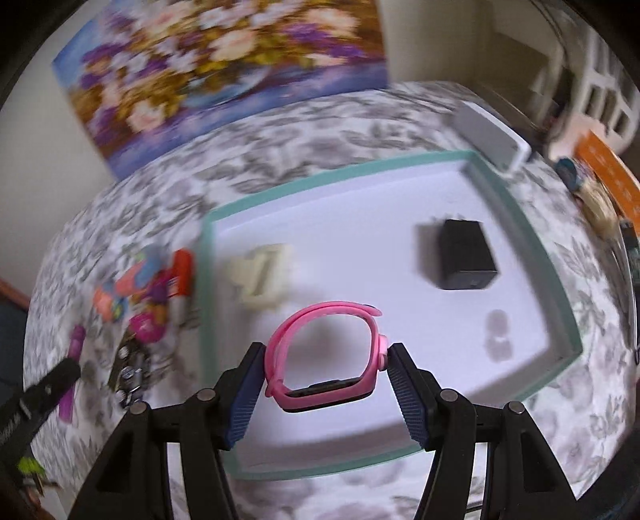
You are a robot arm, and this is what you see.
Depth estimate for the point at <149, 165>, please. (in centimeters)
Answer:
35.5
quick q: the pink watch at pixel <326, 352> under 10 centimetres from the cam? Return a boolean.
Answer:
false
As seen in the photo, which lies farther from the camera: the point at <478, 397> or the tray at pixel <208, 280>?
Answer:
tray at pixel <208, 280>
please estimate depth for the point at <292, 403>
(in centimeters)
Answer:
10.7
How far away does the point at <292, 146> sit from the point where this was shot? (in centimeters)
Answer:
28.3
